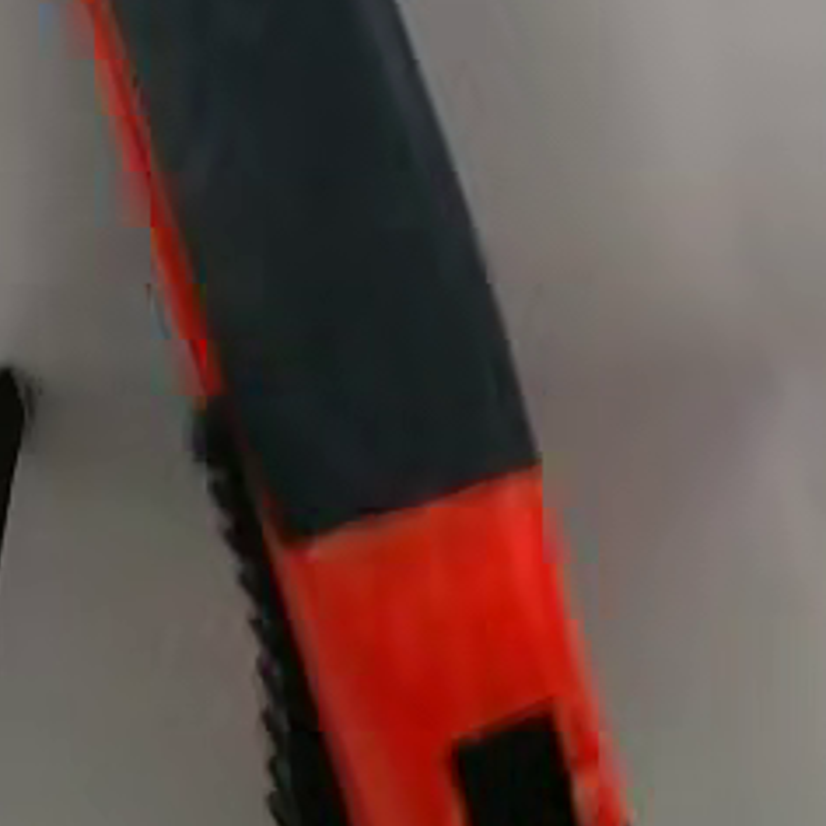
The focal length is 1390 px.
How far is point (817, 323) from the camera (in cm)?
11.1
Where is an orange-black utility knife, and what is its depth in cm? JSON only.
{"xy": [449, 785], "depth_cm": 8.0}
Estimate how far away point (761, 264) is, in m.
0.11
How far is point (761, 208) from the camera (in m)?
0.11
